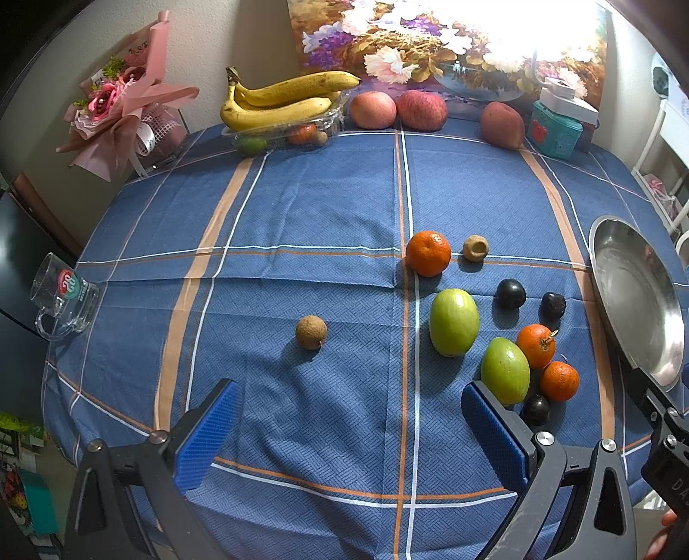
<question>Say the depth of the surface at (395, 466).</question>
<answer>0.160 m.</answer>
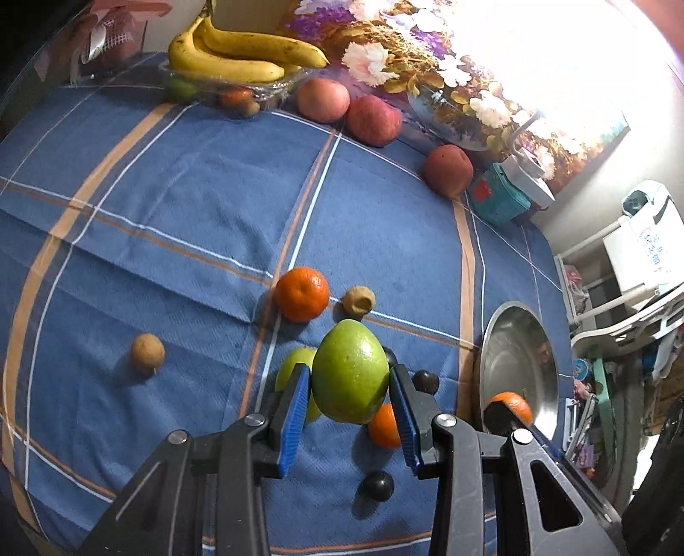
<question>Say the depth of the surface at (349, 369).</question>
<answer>0.110 m.</answer>
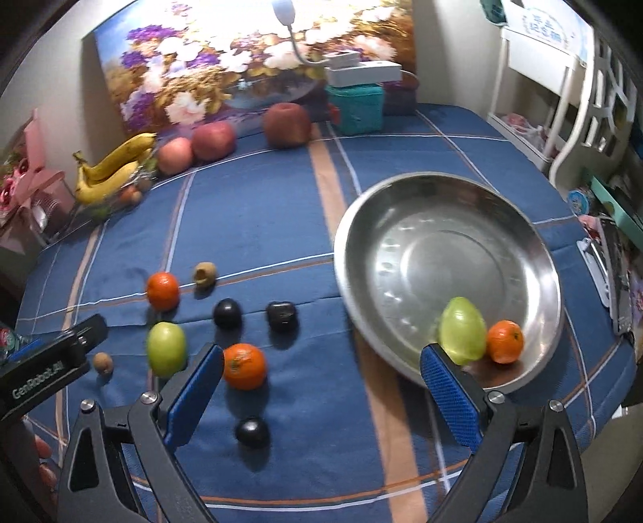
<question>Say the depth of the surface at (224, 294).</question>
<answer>0.222 m.</answer>
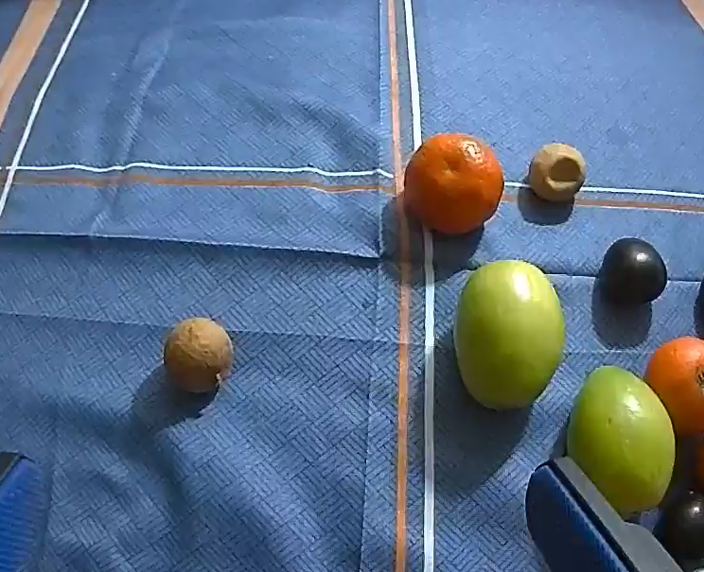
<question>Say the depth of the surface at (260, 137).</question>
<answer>0.254 m.</answer>
